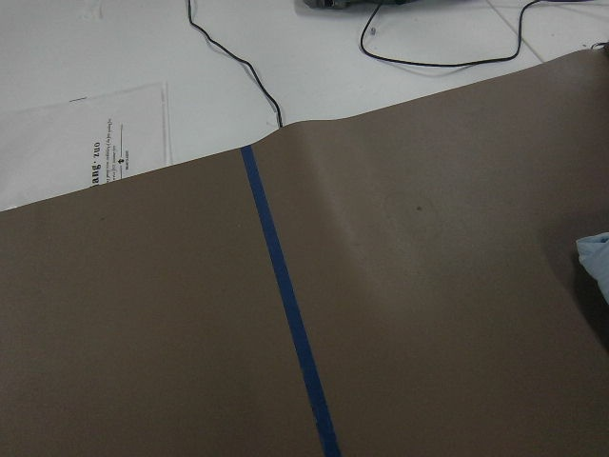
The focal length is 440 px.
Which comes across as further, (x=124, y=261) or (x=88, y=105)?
(x=88, y=105)

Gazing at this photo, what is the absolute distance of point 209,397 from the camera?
0.294m

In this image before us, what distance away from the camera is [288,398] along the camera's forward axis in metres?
0.289

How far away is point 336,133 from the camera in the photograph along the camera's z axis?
40.4 cm

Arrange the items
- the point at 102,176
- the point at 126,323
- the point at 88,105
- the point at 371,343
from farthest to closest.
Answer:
1. the point at 88,105
2. the point at 102,176
3. the point at 126,323
4. the point at 371,343

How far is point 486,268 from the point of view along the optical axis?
32.4 centimetres

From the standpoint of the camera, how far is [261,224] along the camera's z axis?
36.2 cm

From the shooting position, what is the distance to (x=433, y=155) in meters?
0.383

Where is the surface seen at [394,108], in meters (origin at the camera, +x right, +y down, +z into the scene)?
(0.084, -0.115, 0.415)

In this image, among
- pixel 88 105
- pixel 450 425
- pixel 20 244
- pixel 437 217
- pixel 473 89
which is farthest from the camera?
pixel 88 105

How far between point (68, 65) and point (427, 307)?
2.119 ft

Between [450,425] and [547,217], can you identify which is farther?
[547,217]

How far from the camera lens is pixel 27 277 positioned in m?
0.355

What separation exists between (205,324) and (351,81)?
407mm

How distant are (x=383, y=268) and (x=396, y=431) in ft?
0.369

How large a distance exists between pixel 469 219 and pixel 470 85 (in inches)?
6.02

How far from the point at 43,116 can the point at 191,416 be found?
1.684 ft

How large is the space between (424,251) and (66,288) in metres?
0.280

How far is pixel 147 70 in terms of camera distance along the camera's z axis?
644 mm

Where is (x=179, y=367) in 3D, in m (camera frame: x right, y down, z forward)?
(-0.087, 0.095, 0.306)

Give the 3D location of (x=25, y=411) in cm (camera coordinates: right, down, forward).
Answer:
(-19.0, 12.3, 29.9)

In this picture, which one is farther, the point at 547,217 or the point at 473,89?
the point at 473,89

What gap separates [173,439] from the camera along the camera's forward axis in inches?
11.12
